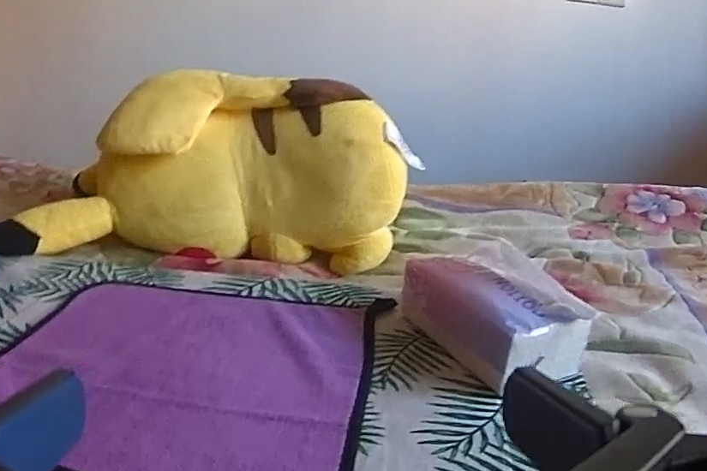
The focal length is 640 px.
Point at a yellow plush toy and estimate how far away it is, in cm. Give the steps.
Position in the image: (224, 163)
Edge pixels: (203, 248), (214, 71)
Size in the image = sqrt((214 - 203)^2 + (248 - 71)^2) = 177 px
Physical size ≈ 21.0 cm
Distance from the camera = focal length * physical size / size in the image = 640 * 21.0 / 177 = 75.9 cm
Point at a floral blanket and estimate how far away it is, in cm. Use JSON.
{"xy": [696, 334], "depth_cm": 54.6}
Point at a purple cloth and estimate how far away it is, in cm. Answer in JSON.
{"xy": [215, 403], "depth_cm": 41.5}
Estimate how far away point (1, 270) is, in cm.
62.0
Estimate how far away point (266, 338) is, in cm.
50.8
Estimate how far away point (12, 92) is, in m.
1.85
